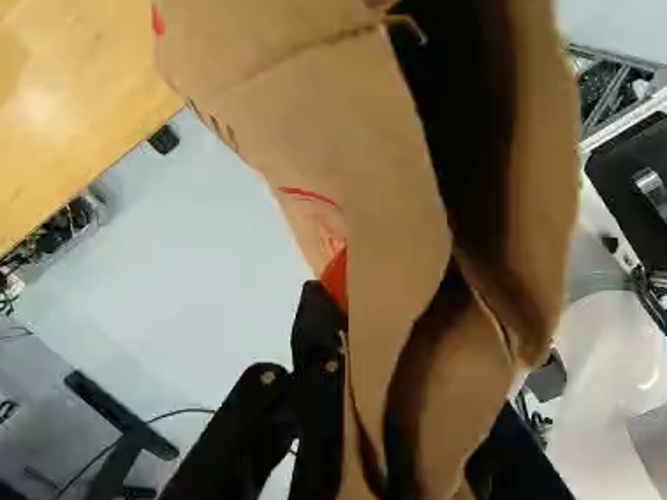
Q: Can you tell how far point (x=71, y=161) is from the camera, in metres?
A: 0.520
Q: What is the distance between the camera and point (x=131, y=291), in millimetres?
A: 1609
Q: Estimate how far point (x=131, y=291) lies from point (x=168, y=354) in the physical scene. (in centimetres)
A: 30.9
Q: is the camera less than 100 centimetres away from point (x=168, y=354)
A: Nope.
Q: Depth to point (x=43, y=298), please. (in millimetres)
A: 1693
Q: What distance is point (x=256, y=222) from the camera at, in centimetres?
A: 137.6
